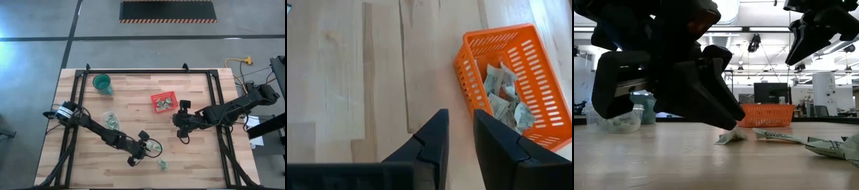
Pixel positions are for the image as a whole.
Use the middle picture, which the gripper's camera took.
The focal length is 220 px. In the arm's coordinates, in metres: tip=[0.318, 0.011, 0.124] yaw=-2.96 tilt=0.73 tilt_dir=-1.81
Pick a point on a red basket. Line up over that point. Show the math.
Red basket: pixel (499, 34)
Spot straight below the gripper: (410, 135)
Gap right in the image ~ 0.091 m
Gap up in the image ~ 0.117 m
Image right, in the arm's axes = (cos(yaw), sin(yaw)) = (cos(-2.96), sin(-2.96)) = (-0.984, -0.181)
Image up, in the arm's axes = (-sin(yaw), cos(yaw)) = (0.181, -0.984)
Move = gap right * image right + gap up * image up = 0.091 * (-0.984, -0.181) + 0.117 * (0.181, -0.984) = (-0.068, -0.132) m
Goal = tip + move = (0.318, 0.011) + (-0.068, -0.132) = (0.250, -0.121) m
Distance to move = sqrt((-0.068)**2 + (-0.132)**2) = 0.148 m
Lined up to begin with (within 0.02 m)? 0.148 >= 0.02, so no
